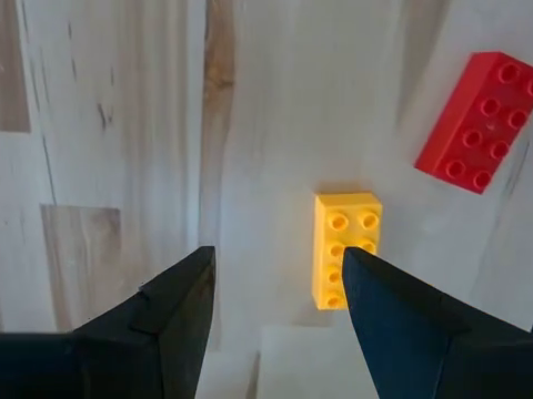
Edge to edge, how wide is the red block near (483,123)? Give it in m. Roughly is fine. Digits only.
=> 0.04
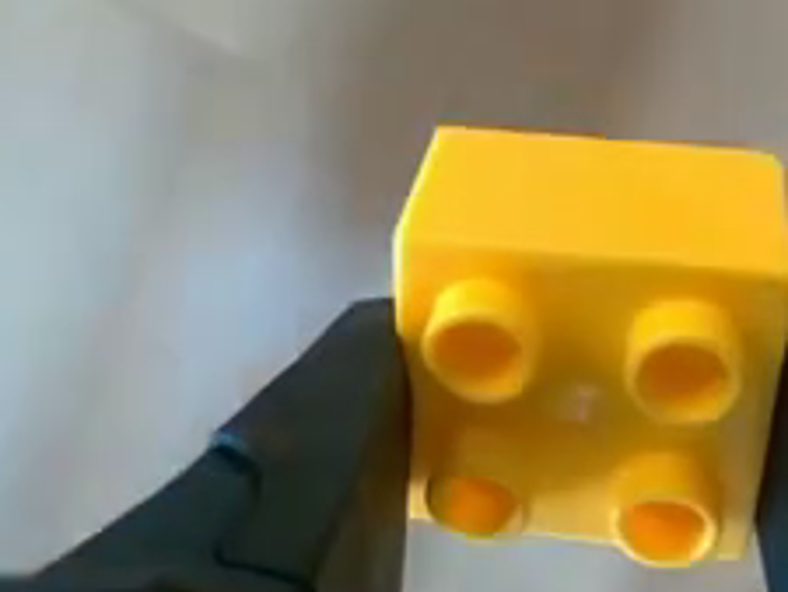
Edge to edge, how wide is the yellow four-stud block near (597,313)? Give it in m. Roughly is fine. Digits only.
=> 0.03
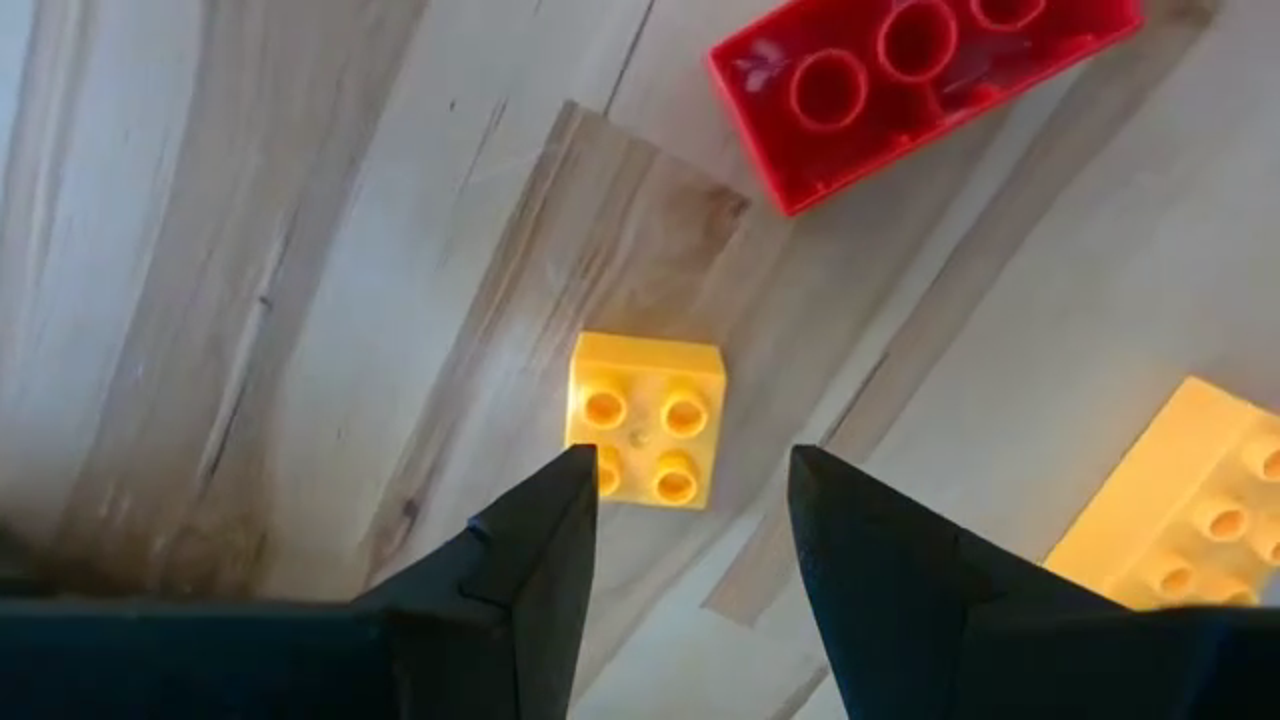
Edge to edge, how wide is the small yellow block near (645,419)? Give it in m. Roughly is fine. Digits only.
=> 0.03
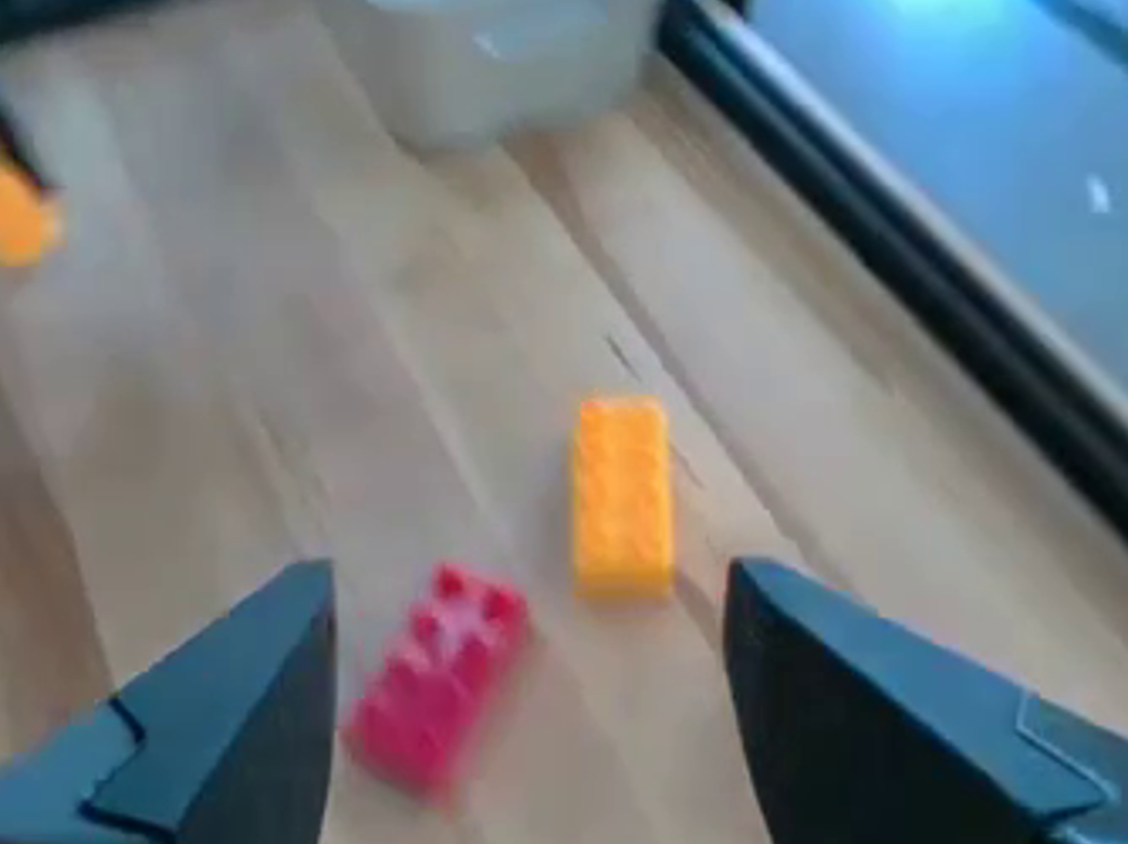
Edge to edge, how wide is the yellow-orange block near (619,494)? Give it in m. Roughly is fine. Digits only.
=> 0.03
